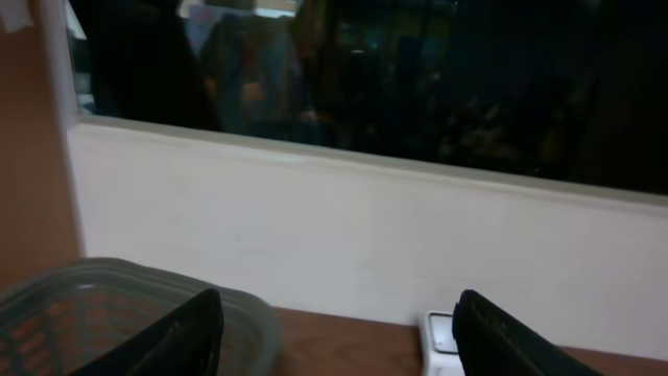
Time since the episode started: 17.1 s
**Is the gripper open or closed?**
The gripper is open.

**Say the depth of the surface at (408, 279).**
Approximately 738 millimetres.

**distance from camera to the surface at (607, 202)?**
Approximately 655 millimetres.

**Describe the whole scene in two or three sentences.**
A grey plastic basket sits at the lower left on a brown surface, and a small white object is near the bottom right. Behind them is a white panel with a dark, reflective window above it. Two black gripper fingers reach in from the bottom of the view.

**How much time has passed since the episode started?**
17.1 seconds have passed since the episode started.

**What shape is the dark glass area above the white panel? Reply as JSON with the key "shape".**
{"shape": "rectangular"}

